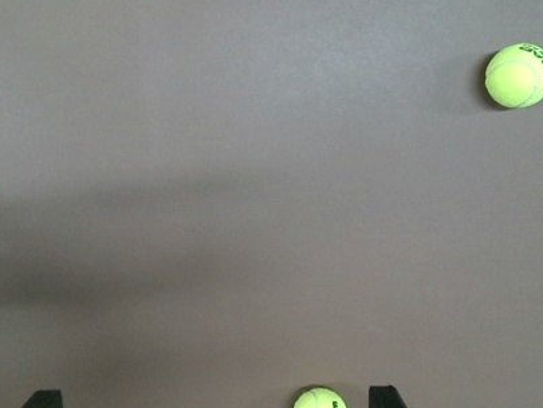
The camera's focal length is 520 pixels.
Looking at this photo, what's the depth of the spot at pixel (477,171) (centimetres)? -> 61.9 cm
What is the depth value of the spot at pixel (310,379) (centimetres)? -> 66.6 cm
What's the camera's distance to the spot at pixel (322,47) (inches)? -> 23.1 in
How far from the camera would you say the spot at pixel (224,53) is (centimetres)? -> 58.6 cm
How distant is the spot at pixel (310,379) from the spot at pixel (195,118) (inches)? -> 14.1 in
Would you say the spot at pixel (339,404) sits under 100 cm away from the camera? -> yes
